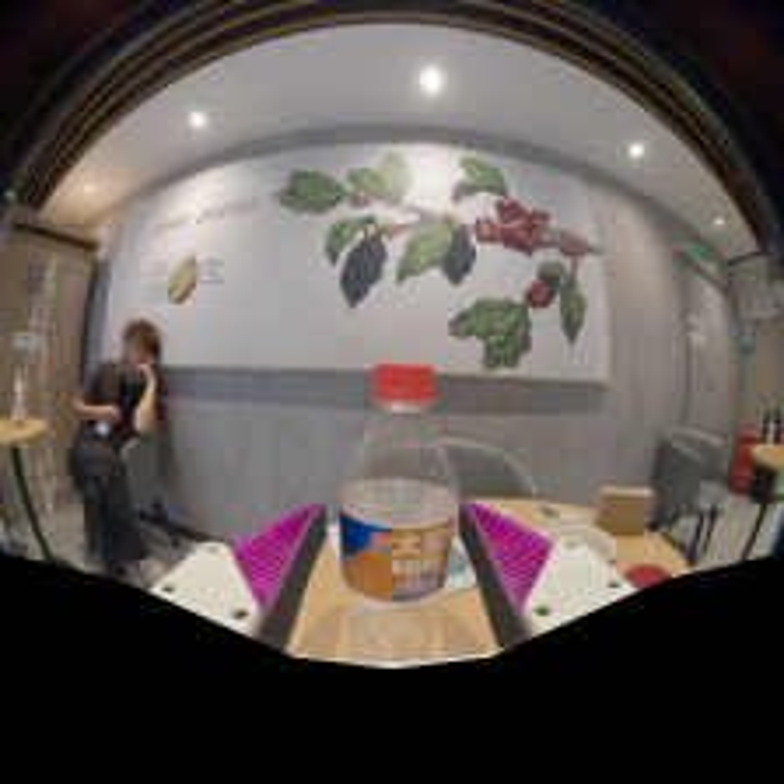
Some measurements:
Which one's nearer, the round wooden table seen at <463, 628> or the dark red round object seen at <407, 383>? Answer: the dark red round object
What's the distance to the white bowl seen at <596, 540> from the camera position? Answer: roughly 8.8 inches
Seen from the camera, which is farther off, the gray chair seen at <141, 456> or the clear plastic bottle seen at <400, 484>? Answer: the gray chair
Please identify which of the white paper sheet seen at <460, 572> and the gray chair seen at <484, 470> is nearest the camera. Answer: the white paper sheet
